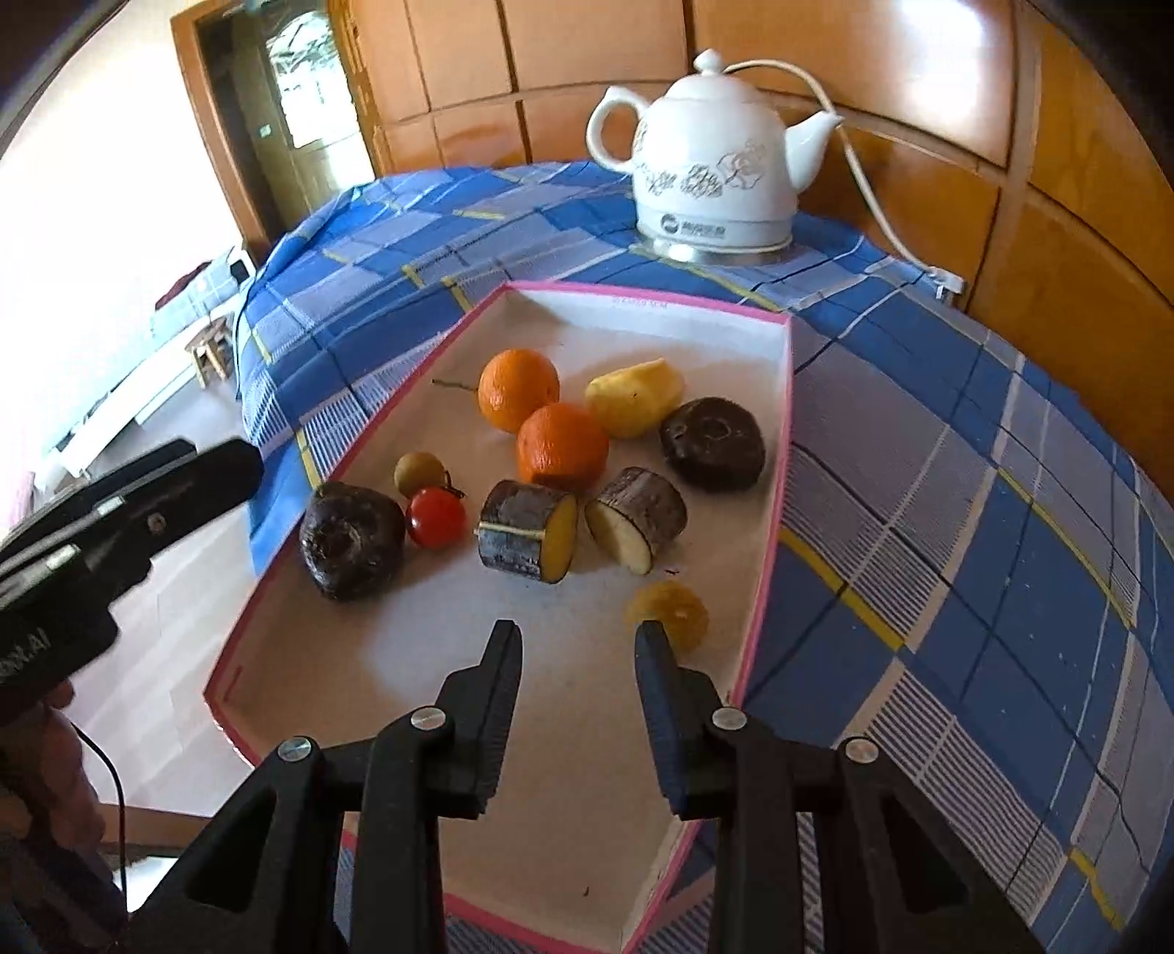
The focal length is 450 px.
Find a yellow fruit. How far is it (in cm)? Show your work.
Position in the image: (633, 398)
Opposite edges: (625, 368), (649, 429)
Span in the image = √((649 − 625)² + (429 − 368)²) = 66 px
Real span ≈ 3.0 cm
Distance from the camera = focal length × real span / span in the image = 450 × 3.0 / 66 = 20.5 cm
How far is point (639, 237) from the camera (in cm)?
37.0
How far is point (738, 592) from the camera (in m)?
0.165
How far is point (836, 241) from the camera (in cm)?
36.0
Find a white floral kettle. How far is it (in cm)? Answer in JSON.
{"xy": [715, 166], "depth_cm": 25.9}
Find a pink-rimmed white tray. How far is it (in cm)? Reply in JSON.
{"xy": [572, 859], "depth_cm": 11.7}
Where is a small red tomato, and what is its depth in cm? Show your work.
Position in the image: (434, 511)
Opposite edges: (436, 486), (436, 548)
Span in the image = 548 − 486 = 62 px
Real span ≈ 2.6 cm
Distance from the camera = focal length × real span / span in the image = 450 × 2.6 / 62 = 18.9 cm
